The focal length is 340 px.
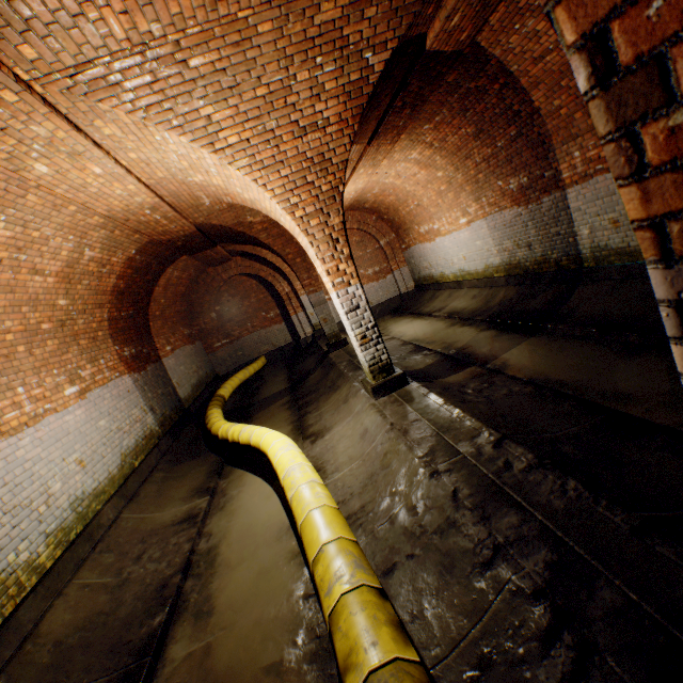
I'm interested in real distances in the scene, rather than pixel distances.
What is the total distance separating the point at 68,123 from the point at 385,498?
15.5ft

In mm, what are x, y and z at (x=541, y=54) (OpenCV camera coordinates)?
(2985, -4274, 5094)

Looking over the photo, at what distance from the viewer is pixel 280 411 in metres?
8.53

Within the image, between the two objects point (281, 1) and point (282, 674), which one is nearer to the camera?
point (282, 674)

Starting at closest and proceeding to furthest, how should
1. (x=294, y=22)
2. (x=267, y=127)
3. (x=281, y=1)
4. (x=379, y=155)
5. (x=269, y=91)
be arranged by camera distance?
(x=281, y=1), (x=294, y=22), (x=269, y=91), (x=267, y=127), (x=379, y=155)

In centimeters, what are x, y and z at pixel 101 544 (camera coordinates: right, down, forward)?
(-325, 276, 464)

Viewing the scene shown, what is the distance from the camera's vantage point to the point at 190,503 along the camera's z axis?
546 centimetres

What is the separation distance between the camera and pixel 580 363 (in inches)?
194

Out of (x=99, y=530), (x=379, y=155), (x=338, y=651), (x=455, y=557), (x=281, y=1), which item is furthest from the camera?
(x=379, y=155)

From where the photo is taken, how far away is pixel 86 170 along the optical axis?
394 cm

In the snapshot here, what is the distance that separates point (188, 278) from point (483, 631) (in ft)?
42.1

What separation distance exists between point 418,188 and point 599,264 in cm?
584

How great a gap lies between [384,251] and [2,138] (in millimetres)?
13491

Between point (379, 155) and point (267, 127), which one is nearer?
point (267, 127)

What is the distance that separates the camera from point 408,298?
15586 mm

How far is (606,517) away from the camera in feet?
7.06

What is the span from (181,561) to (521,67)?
858 cm

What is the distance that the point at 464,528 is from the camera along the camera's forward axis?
2531mm

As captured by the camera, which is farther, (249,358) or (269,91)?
(249,358)

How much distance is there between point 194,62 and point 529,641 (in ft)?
16.2

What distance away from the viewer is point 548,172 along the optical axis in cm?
667

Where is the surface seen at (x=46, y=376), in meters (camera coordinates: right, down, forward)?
(-4.53, 0.53, 5.24)

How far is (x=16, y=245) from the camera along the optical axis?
4.42 metres
